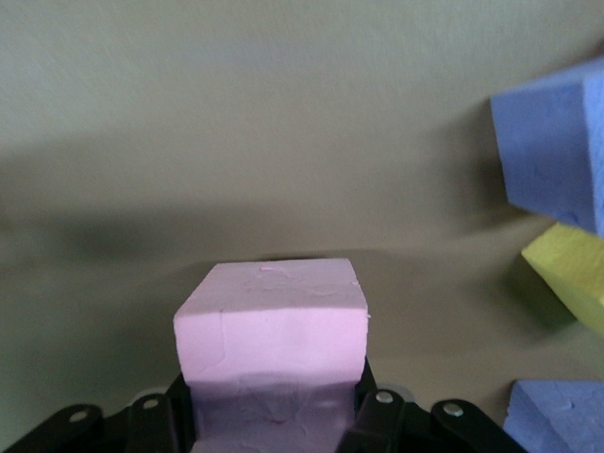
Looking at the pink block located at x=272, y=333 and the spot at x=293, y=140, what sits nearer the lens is the pink block located at x=272, y=333.
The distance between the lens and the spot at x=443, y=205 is 20 cm.
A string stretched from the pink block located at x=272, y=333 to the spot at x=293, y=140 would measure 10 cm.
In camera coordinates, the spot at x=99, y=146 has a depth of 19 cm.
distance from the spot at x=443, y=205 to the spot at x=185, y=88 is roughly 15 cm
